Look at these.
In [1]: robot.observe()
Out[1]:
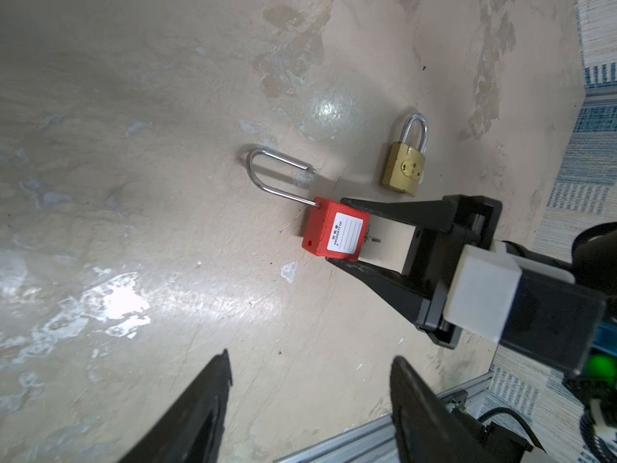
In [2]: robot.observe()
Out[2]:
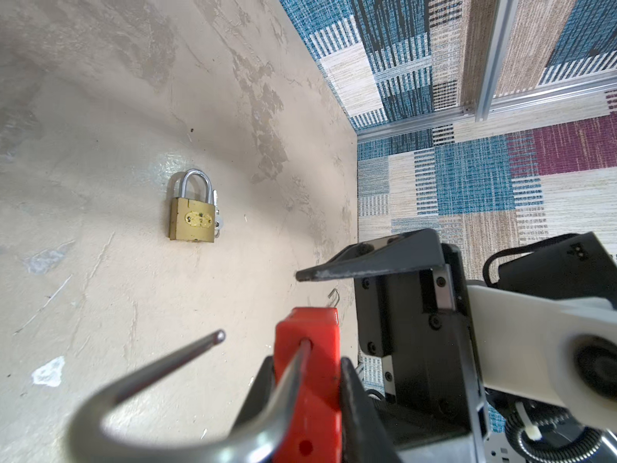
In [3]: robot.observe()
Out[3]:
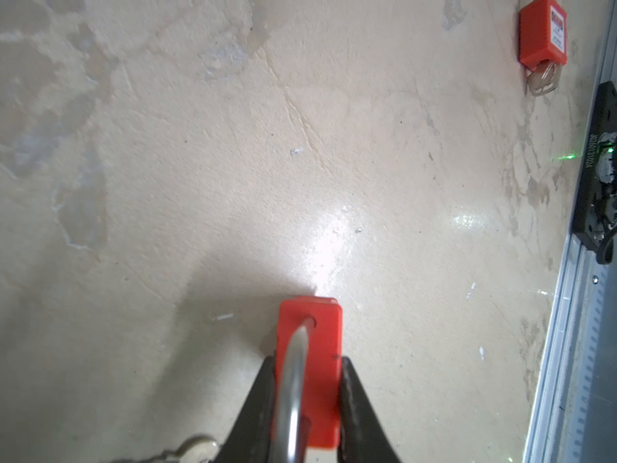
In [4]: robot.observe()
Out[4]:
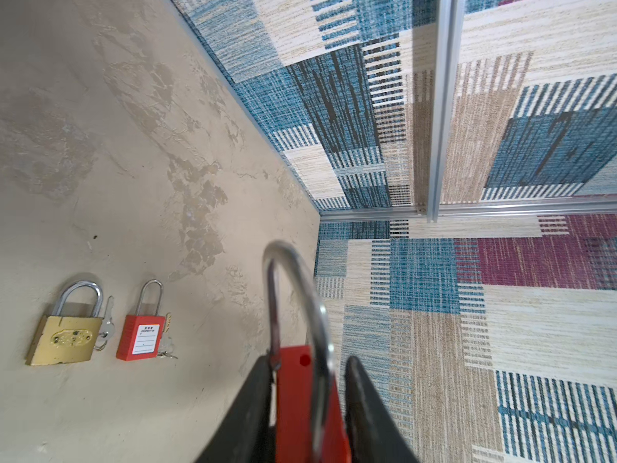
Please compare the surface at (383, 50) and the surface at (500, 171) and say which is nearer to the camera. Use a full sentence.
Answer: Between the surface at (383, 50) and the surface at (500, 171), the lens is nearest to the surface at (383, 50).
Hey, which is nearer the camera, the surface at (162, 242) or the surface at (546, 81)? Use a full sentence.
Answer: The surface at (162, 242) and the surface at (546, 81) differ in depth, and the closer of them is the surface at (162, 242).
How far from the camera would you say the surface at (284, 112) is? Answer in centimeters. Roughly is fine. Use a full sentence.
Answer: Seen from the camera, the surface at (284, 112) lies at a depth of 58 cm.
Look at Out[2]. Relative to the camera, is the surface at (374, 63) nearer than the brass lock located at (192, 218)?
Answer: no
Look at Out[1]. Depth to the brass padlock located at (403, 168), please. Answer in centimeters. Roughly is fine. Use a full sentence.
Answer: The estimated depth of the brass padlock located at (403, 168) from the camera is 24 cm.
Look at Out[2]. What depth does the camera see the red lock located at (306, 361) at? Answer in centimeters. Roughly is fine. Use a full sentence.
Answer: From the lens, the red lock located at (306, 361) is about 8 cm away.
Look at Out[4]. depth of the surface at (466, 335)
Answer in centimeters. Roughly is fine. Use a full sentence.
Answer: The depth at the surface at (466, 335) is 71 cm.
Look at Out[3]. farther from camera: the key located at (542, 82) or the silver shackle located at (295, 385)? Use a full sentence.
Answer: Between the silver shackle located at (295, 385) and the key located at (542, 82), the one that lies farther from the camera is the key.
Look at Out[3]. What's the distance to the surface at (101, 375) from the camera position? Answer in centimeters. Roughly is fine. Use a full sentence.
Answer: The camera is separated from the surface at (101, 375) by 9 cm.
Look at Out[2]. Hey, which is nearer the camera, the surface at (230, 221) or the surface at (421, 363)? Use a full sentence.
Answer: In the depth comparison of the surface at (230, 221) and the surface at (421, 363), the closer one is the surface at (421, 363).
